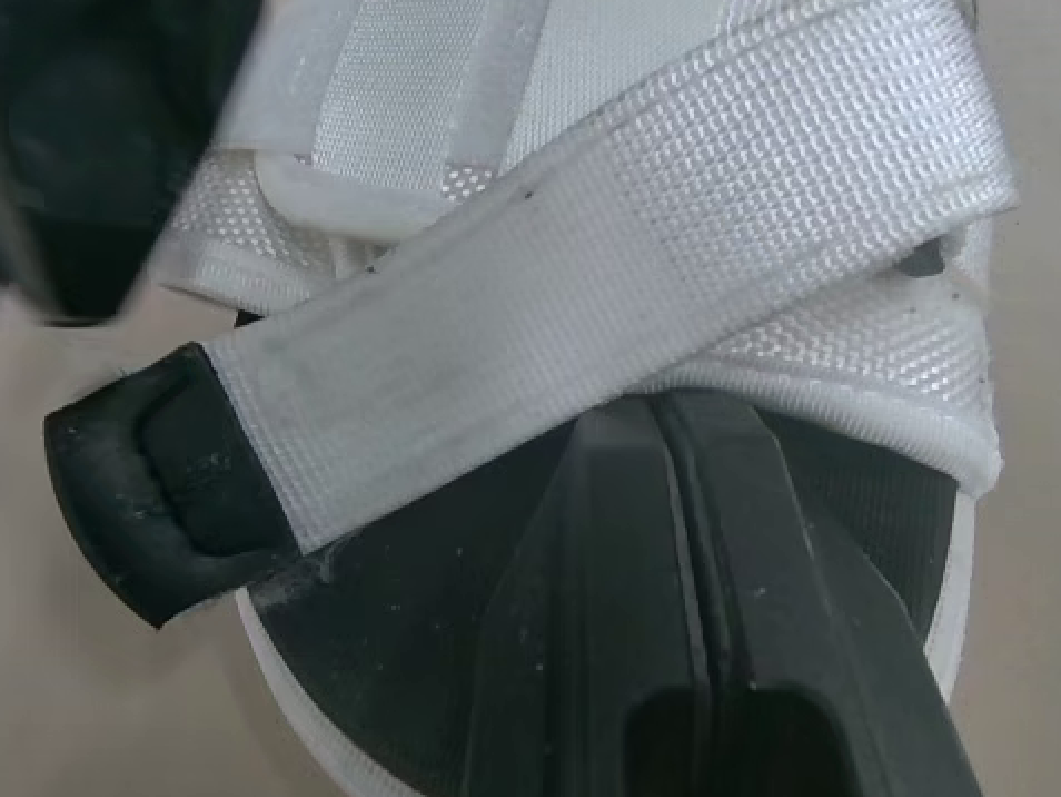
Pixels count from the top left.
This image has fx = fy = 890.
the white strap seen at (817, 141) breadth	0.9 inches
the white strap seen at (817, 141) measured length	3.0 inches
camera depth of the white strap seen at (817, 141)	3.0 inches
